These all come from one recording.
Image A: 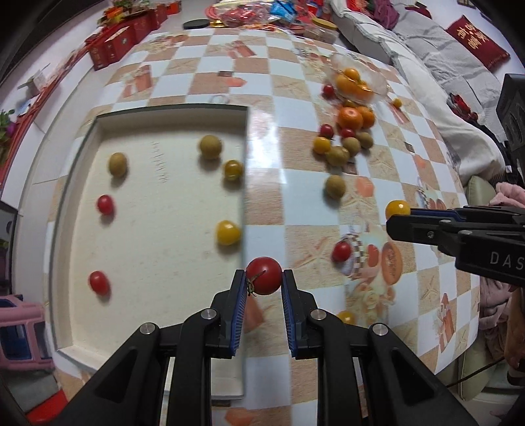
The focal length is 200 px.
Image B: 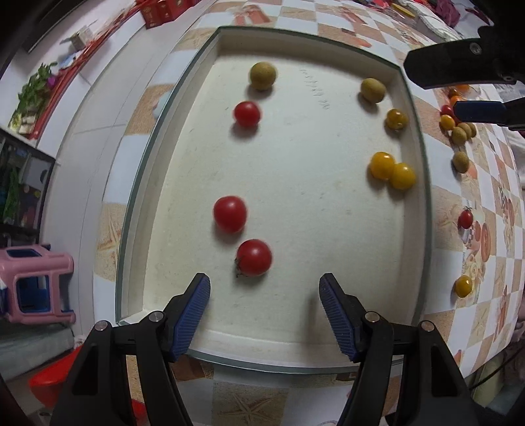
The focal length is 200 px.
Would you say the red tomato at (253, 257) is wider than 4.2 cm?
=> no
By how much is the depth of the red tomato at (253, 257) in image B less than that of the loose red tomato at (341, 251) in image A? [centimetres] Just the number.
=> 7.4
